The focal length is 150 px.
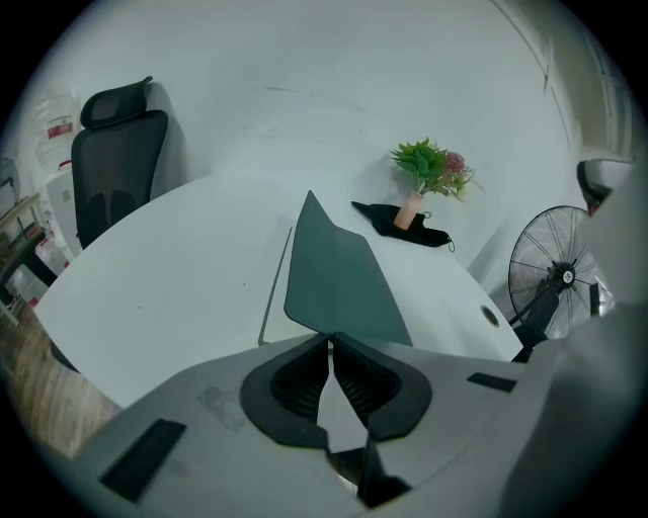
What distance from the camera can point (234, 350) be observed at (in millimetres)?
105

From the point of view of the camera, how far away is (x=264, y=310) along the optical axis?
0.14m

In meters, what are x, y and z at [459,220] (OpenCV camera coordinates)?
(0.662, -0.189, 0.614)

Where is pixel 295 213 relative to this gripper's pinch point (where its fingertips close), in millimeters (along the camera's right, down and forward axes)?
(-77, -150, 215)

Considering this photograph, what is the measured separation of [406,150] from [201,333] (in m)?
0.56

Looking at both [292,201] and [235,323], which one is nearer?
[235,323]

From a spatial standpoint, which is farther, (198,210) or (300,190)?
(300,190)

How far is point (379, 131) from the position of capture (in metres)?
0.40

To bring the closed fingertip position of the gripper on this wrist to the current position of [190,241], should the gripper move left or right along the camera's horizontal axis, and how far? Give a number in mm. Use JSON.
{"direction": "left", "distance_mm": 201}

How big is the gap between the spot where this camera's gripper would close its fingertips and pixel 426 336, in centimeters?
14.8

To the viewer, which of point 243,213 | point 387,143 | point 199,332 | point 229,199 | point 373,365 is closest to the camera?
point 373,365

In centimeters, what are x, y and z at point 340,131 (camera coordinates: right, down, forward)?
(4.3, -39.6, 39.6)

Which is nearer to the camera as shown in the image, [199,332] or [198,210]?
[199,332]

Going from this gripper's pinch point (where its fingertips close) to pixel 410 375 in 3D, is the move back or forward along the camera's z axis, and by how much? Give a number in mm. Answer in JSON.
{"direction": "back", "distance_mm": 59}

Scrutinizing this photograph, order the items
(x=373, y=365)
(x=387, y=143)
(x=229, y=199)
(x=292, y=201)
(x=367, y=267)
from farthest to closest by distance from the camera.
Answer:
1. (x=387, y=143)
2. (x=292, y=201)
3. (x=229, y=199)
4. (x=367, y=267)
5. (x=373, y=365)

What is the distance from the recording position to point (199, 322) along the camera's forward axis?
11.0 centimetres

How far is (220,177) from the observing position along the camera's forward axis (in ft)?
1.31

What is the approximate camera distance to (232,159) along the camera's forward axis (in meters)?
0.41

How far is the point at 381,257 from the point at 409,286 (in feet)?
0.26

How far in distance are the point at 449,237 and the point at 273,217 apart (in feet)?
1.88

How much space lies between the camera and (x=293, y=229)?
0.895 ft

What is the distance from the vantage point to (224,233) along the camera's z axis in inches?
8.28

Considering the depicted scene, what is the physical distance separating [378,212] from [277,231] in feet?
0.98

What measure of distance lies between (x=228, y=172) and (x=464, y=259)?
1.31 m

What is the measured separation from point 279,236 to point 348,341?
20.1 cm

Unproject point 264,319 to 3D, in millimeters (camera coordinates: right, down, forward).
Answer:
(-59, 59, 135)

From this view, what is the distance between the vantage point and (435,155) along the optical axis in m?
0.35
